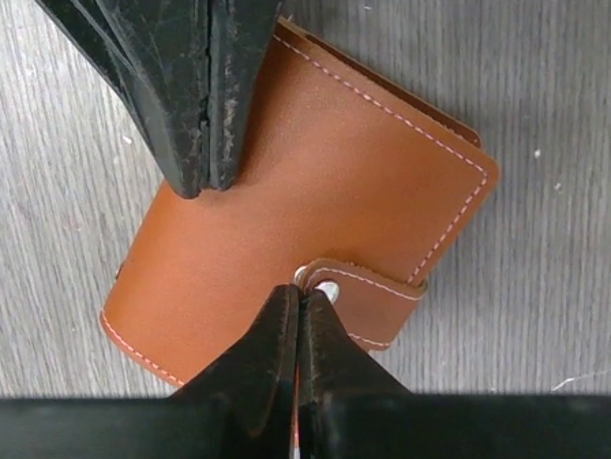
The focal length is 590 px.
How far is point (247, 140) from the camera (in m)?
0.15
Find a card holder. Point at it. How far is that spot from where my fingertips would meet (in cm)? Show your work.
Where the fingertips would meet: pixel (295, 300), depth ≈ 14.9 cm
Card holder: pixel (368, 174), depth ≈ 14.7 cm
Ahead = object depth - fingertip depth = 14.7 - 14.9 = -0.2 cm
Right of the fingertips ≈ 1.8 cm
Down from the fingertips ≈ -3.2 cm
Distance = √(ahead² + right² + down²) = √((-0.2)² + 1.8² + (-3.2)²) = 3.7 cm
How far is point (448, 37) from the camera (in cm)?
15.9
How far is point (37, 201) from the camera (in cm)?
18.5
